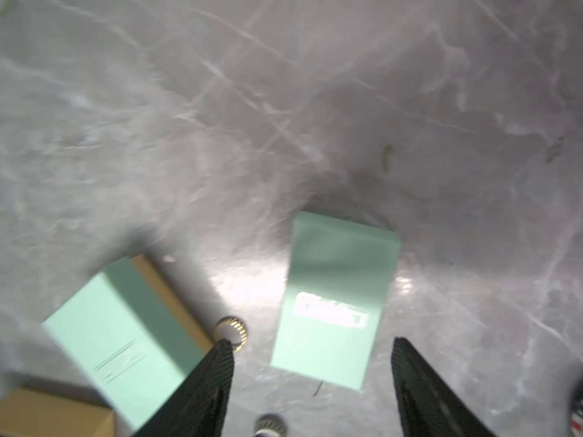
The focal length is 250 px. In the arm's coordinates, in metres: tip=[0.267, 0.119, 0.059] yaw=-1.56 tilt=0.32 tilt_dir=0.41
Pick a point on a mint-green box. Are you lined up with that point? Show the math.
Mint-green box: pixel (336, 301)
Where the gripper would land: (313, 308)
Gap right in the picture ≈ 0.012 m
Gap up in the picture ≈ 0.005 m
Picture right, in the arm's axes = (cos(yaw), sin(yaw)) = (cos(-1.56), sin(-1.56)) = (0.011, -1.000)
Picture up, in the arm's axes = (-sin(yaw), cos(yaw)) = (1.000, 0.011)
Move = gap right × picture right + gap up × picture up = 0.012 × (0.011, -1.000) + 0.005 × (1.000, 0.011) = (0.005, -0.012) m
Target = tip + move = (0.267, 0.119) + (0.005, -0.012) = (0.272, 0.107) m
Distance to move = √(0.005² + (-0.012)²) = 0.013 m
Lined up (within 0.02 m)? 0.013 < 0.02, so yes
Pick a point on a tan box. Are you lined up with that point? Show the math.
Tan box: pixel (30, 413)
Where the gripper would land: (313, 308)
Gap right in the picture ≈ -0.191 m
Gap up in the picture ≈ -0.086 m
Picture right, in the arm's axes = (cos(yaw), sin(yaw)) = (cos(-1.56), sin(-1.56)) = (0.011, -1.000)
Picture up, in the arm's axes = (-sin(yaw), cos(yaw)) = (1.000, 0.011)
Move = gap right × picture right + gap up × picture up = -0.191 × (0.011, -1.000) + (-0.086) × (1.000, 0.011) = (-0.088, 0.190) m
Target = tip + move = (0.267, 0.119) + (-0.088, 0.190) = (0.179, 0.309) m
Distance to move = √((-0.088)² + 0.190²) = 0.209 m
Lined up (within 0.02 m)? 0.209 ≥ 0.02, so no
